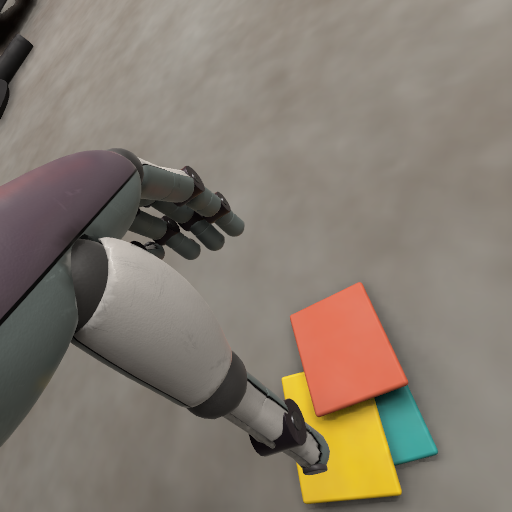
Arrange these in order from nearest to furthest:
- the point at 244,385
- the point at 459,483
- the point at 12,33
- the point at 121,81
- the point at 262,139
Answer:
the point at 244,385 < the point at 459,483 < the point at 262,139 < the point at 121,81 < the point at 12,33

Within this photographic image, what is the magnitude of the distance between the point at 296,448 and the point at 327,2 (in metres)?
0.590

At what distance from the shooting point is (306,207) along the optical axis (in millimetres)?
394

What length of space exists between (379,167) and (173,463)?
38.5 cm

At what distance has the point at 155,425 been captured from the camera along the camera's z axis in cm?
39.8

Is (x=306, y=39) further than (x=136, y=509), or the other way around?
(x=306, y=39)

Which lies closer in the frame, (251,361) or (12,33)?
(251,361)

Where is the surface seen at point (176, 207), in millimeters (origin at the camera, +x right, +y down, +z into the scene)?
(-47, -28, 201)

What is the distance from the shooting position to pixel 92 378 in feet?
1.597

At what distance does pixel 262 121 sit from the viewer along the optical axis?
0.489 metres

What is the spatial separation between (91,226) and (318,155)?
0.365 m

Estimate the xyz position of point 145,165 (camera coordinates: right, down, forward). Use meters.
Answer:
(-0.042, -0.035, 0.131)

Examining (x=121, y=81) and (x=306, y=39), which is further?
(x=121, y=81)

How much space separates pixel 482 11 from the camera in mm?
363

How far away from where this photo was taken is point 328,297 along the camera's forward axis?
1.094 ft

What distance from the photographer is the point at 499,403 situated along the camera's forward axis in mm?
244

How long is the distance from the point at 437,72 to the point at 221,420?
1.419ft

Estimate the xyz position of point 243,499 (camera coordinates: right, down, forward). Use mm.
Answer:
(-11, 224, 315)

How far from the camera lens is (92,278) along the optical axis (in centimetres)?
7.7

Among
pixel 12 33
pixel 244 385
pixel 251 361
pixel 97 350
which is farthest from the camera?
pixel 12 33

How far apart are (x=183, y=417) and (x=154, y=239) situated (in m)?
0.256

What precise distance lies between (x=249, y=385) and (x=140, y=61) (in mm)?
878

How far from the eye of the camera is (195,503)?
33.8cm
